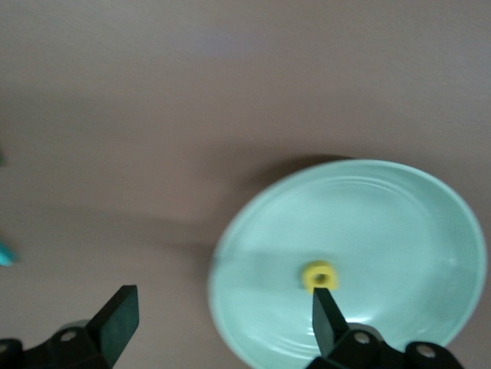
Guess how far the green plate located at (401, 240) is from the lens. No need to be exact.

The camera depth at the green plate is 22 centimetres.

Sideways adjustment for the green plate? No need to be exact.

The lateral offset of the green plate from the gripper fingertips is 13 centimetres right.

